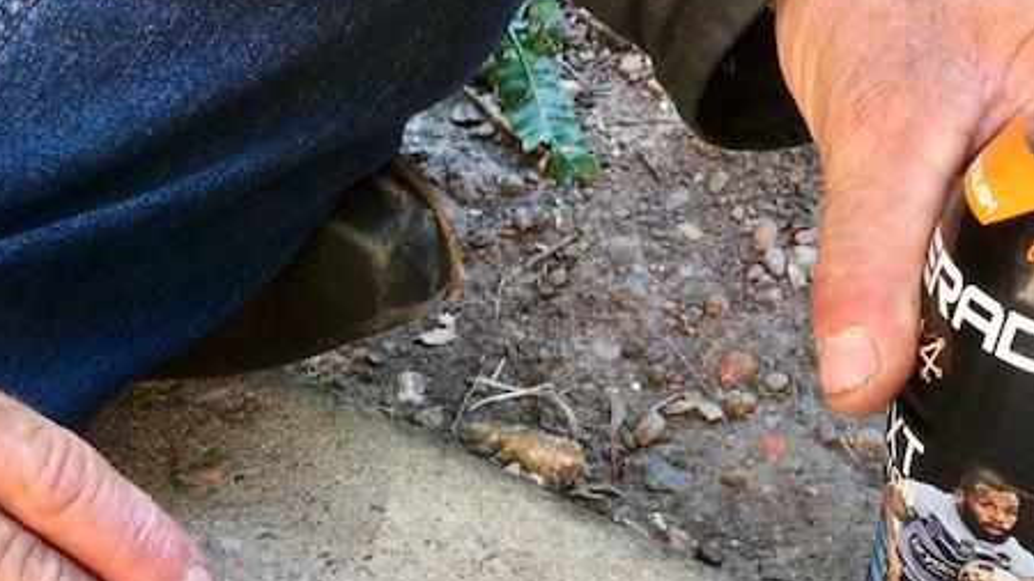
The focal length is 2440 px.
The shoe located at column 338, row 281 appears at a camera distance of 69.0 centimeters.
